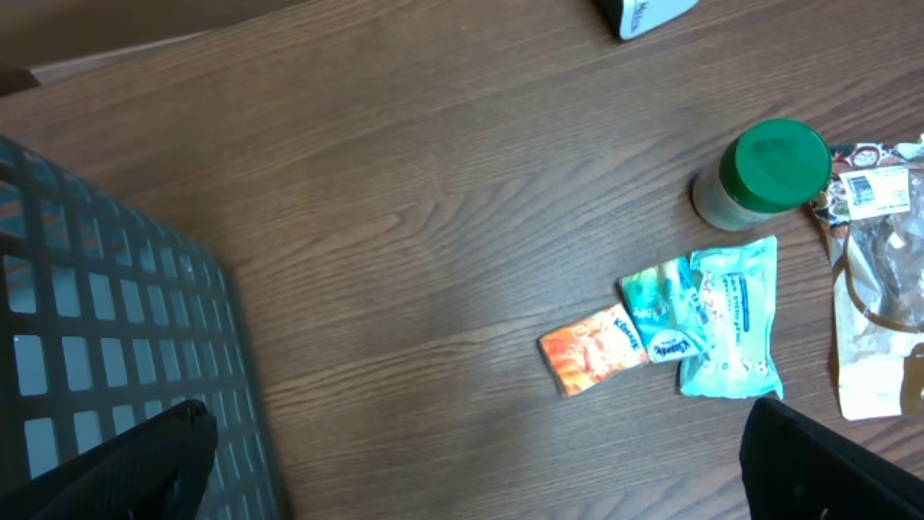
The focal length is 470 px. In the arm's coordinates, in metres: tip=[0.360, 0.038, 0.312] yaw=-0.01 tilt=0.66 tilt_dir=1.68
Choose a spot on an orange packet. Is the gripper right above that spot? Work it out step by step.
Orange packet: at (595, 347)
Spot straight below the gripper: (492, 371)
Offset right in the image ~ 0.083 m
Offset up in the image ~ 0.021 m
Image right, in the arm's axes = (cos(yaw), sin(yaw)) = (cos(-0.01), sin(-0.01)) = (1.000, -0.010)
Image up, in the arm's axes = (-sin(yaw), cos(yaw)) = (0.010, 1.000)
Move = offset right * image right + offset up * image up = 0.083 * (1.000, -0.010) + 0.021 * (0.010, 1.000) = (0.083, 0.020) m
Target = tip + move = (0.360, 0.038) + (0.083, 0.020) = (0.443, 0.058) m
Distance to move = sqrt(0.083**2 + 0.020**2) = 0.085 m
Lined up (within 0.02 m)? 0.085 >= 0.02, so no
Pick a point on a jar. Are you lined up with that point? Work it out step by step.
Jar: at (771, 174)
Spot straight below the gripper: (492, 371)
Offset right in the image ~ 0.201 m
Offset up in the image ~ 0.142 m
Image right, in the arm's axes = (cos(yaw), sin(yaw)) = (cos(-0.01), sin(-0.01)) = (1.000, -0.010)
Image up, in the arm's axes = (-sin(yaw), cos(yaw)) = (0.010, 1.000)
Move = offset right * image right + offset up * image up = 0.201 * (1.000, -0.010) + 0.142 * (0.010, 1.000) = (0.202, 0.140) m
Target = tip + move = (0.360, 0.038) + (0.202, 0.140) = (0.562, 0.178) m
Distance to move = sqrt(0.202**2 + 0.140**2) = 0.246 m
Lined up (within 0.02 m)? 0.246 >= 0.02, so no
